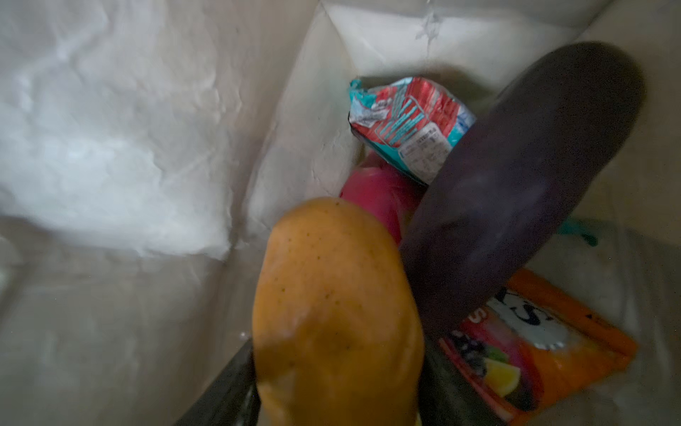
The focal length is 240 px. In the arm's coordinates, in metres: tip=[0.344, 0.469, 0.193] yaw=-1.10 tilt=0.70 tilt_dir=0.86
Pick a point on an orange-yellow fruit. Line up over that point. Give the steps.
Orange-yellow fruit: pixel (331, 295)
Where the gripper would land: (337, 346)
Gap right in the picture ~ 0.008 m (as if seen from straight overhead; perspective puts the point's pixel left of the landing spot)
Gap up in the picture ~ 0.023 m
Picture right, in the arm's axes = (cos(yaw), sin(yaw)) = (cos(-1.10), sin(-1.10)) = (0.454, -0.891)
Picture up, in the arm's axes = (-sin(yaw), cos(yaw)) = (0.891, 0.454)
Move = gap right * picture right + gap up * picture up = 0.008 * (0.454, -0.891) + 0.023 * (0.891, 0.454) = (0.024, 0.003) m
Target = tip + move = (0.344, 0.469) + (0.024, 0.003) = (0.368, 0.472) m
Distance to move = sqrt(0.024**2 + 0.003**2) = 0.024 m
Lined up before moving (within 0.02 m)? 0.024 >= 0.02, so no
